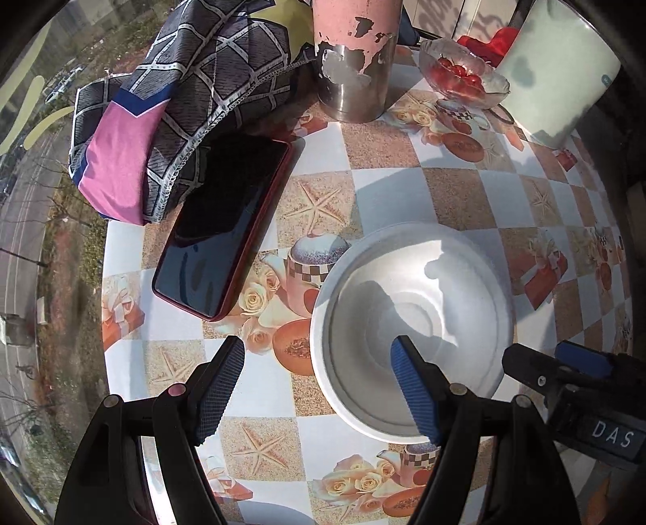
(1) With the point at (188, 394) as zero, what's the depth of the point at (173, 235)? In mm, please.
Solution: The extra depth of the point at (173, 235) over the point at (188, 394) is 114 mm.
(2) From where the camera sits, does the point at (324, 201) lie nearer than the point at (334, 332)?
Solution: Nope
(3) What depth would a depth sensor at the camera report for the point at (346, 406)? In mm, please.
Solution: The point at (346, 406) has a depth from the camera of 120 mm.
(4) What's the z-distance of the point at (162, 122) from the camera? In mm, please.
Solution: The camera sees the point at (162, 122) at a depth of 116 mm.
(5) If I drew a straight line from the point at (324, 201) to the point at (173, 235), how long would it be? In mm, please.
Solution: In the real scene, the point at (324, 201) and the point at (173, 235) are separated by 130 mm, point to point.
